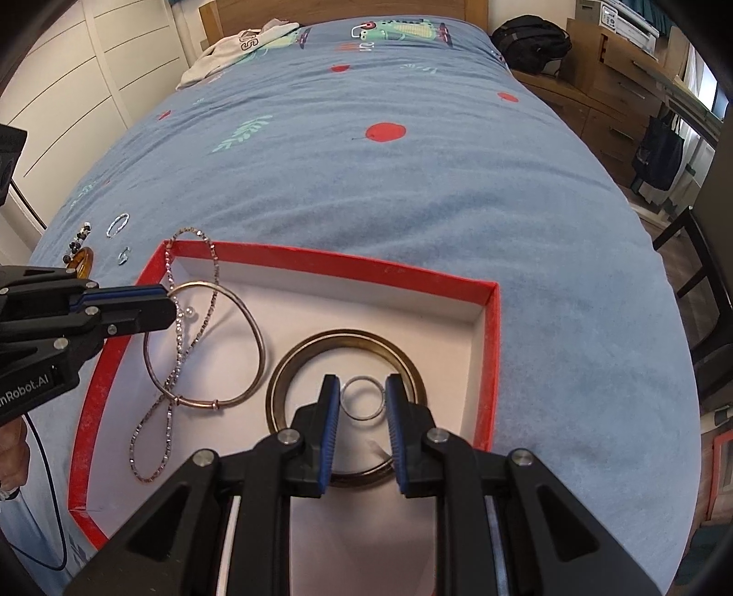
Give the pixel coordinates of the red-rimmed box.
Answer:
(486, 349)
